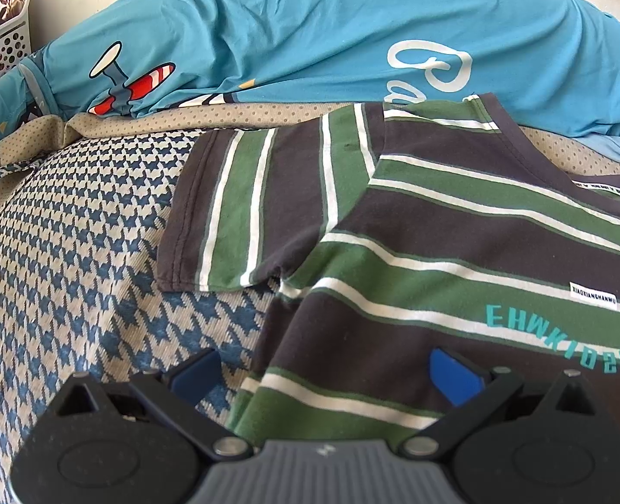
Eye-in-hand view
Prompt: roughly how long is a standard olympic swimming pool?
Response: 50 metres

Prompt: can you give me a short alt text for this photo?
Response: a gripper reaches toward a striped shirt laid out on a patterned cloth.

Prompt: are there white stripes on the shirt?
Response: yes, there are

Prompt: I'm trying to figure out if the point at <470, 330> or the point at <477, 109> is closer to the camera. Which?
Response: That's the point at <470, 330>.

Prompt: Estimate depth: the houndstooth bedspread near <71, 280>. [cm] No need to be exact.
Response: Looks like 20 cm.

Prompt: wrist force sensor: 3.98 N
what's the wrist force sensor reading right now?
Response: 3.98 N

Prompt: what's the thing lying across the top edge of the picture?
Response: bright blue printed fabric

